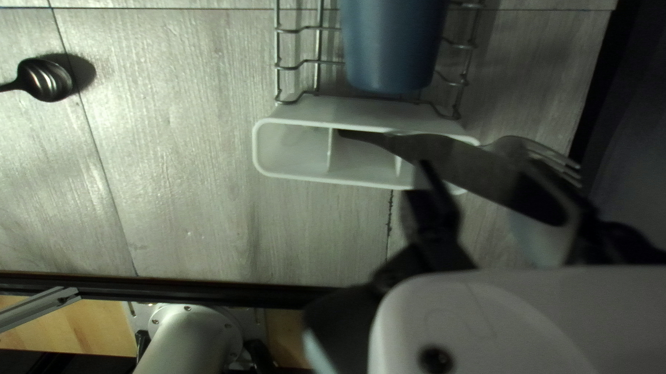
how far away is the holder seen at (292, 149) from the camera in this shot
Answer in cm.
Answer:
Looks like 28.3 centimetres.
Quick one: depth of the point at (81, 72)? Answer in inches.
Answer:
That's 13.8 inches.
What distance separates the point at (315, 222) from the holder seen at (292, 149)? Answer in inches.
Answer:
5.8 inches
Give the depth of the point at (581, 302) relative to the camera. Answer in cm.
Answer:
I'd estimate 7.6 centimetres.
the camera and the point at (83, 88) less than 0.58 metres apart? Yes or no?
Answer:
Yes
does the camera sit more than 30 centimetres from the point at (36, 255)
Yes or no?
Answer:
Yes
